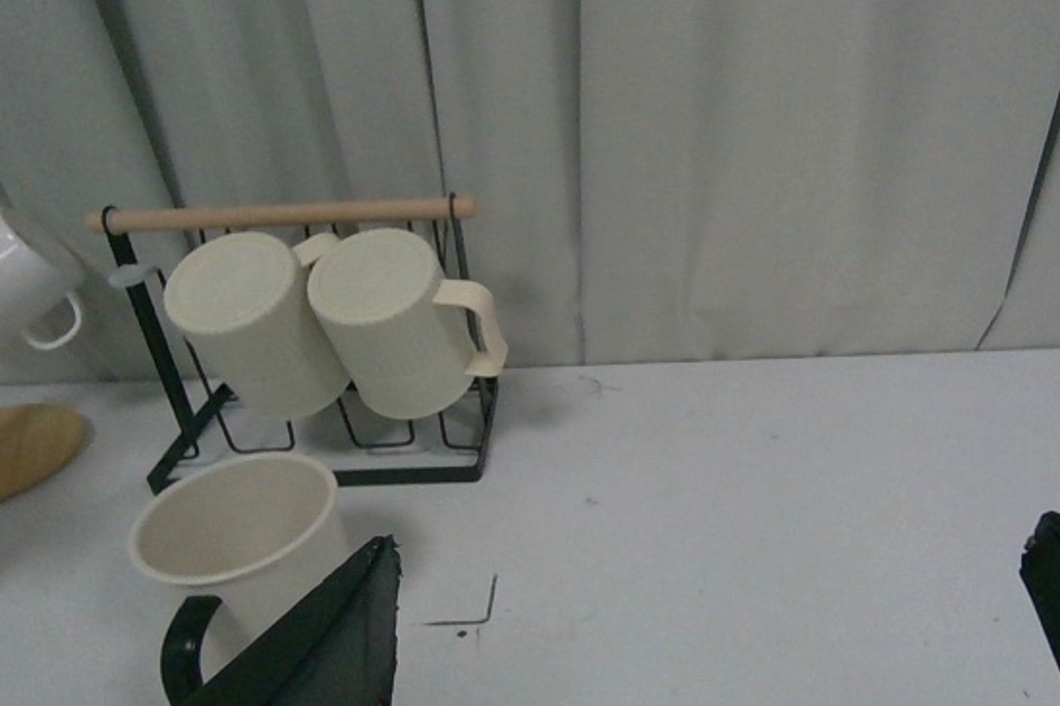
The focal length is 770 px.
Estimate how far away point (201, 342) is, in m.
0.424
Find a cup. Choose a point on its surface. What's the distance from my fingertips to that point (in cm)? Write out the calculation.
Where the fingertips would meet: at (679, 540), depth ≈ 10.0 cm
Cup: at (383, 301), depth ≈ 42.0 cm
Forward = object depth − fingertip depth = 42.0 − 10.0 = 32.0 cm
Right of the fingertips ≈ -13.7 cm
Down from the fingertips ≈ -5.9 cm
Total distance = √(forward² + right² + down²) = √(32.0² + (-13.7)² + (-5.9)²) = 35.3 cm
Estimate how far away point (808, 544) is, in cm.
46.7
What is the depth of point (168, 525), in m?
0.373
